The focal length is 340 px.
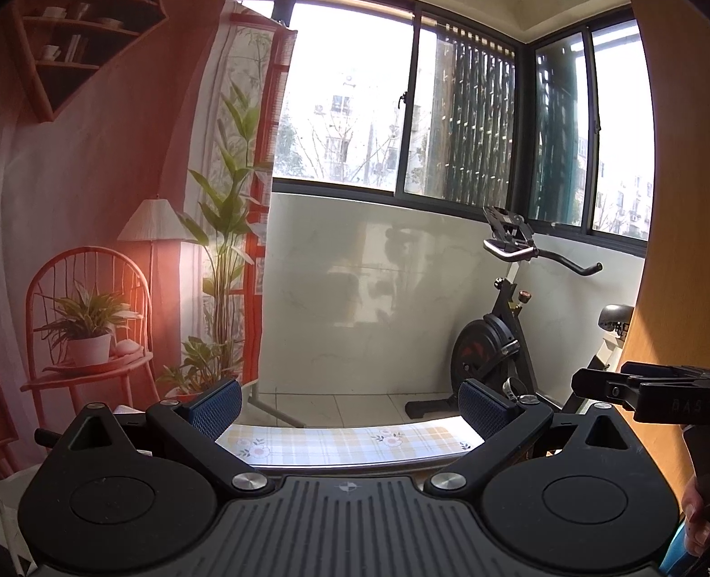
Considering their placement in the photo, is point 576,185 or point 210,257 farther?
point 576,185

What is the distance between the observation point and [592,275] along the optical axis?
3.785ft

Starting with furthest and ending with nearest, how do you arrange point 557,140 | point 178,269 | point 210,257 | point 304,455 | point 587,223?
point 557,140 > point 587,223 > point 210,257 > point 178,269 > point 304,455

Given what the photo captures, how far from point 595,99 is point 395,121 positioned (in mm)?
1092

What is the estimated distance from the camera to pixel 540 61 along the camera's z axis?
1.558 meters

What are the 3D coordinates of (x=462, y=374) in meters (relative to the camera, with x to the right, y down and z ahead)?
(0.526, 0.416, 1.559)

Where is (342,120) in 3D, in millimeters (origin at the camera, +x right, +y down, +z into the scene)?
(-61, -841, 1543)

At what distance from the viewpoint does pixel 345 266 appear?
61.91 inches

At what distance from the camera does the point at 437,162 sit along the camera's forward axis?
1.753 m

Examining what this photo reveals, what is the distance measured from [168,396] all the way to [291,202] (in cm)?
94.8

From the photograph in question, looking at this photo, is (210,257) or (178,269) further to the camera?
(210,257)

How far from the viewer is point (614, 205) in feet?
3.823

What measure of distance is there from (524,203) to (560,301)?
750 millimetres

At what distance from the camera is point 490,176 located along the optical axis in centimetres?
186.3

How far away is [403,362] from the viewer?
5.774ft

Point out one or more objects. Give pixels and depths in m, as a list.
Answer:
- table (346,441): 0.629 m

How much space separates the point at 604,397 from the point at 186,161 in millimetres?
1085

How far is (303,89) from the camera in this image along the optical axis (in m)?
1.457
